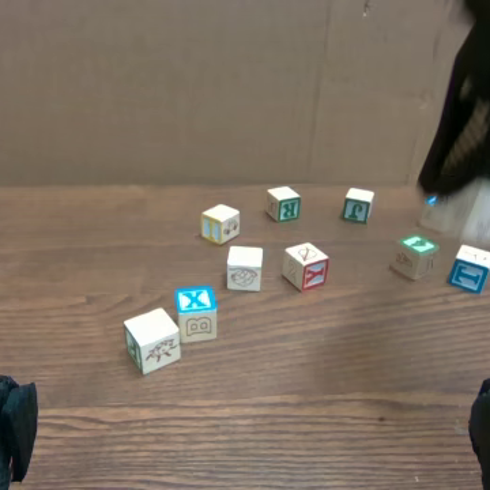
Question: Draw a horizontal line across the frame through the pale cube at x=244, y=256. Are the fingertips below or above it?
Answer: The fingertips appear below the pale cube at x=244, y=256 in the frame.

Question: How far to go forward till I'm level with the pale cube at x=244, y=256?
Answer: Estimated 0.286 m.

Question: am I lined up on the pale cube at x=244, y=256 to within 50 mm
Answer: No.

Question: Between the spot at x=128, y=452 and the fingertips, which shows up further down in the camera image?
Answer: In the camera image, the spot at x=128, y=452 appears further down.

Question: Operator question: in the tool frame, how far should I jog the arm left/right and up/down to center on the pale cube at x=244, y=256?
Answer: Move the gripper 0.006 m to the right and 0.112 m down.

